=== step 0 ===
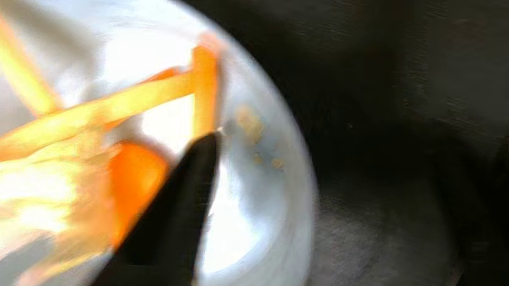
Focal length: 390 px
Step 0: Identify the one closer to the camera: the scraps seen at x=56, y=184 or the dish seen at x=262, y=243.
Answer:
Going with the scraps.
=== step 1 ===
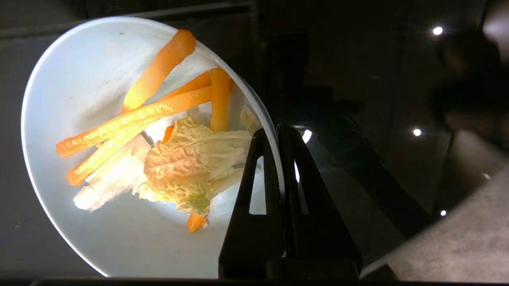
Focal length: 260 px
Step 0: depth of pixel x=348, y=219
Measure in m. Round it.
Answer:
0.13 m.
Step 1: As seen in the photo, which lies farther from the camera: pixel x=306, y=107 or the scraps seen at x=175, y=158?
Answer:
The more distant is pixel x=306, y=107.
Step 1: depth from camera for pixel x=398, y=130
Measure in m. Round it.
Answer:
It's 0.17 m away.
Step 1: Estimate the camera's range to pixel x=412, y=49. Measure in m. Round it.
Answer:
Maybe 0.16 m.
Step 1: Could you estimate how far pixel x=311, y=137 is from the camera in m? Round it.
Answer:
That's 0.18 m.
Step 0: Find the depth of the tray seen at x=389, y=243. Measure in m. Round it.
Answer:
Roughly 0.13 m.
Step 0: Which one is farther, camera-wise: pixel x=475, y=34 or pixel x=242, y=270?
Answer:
Pixel x=242, y=270 is deeper.
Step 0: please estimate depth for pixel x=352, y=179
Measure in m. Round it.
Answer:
Approximately 0.13 m.
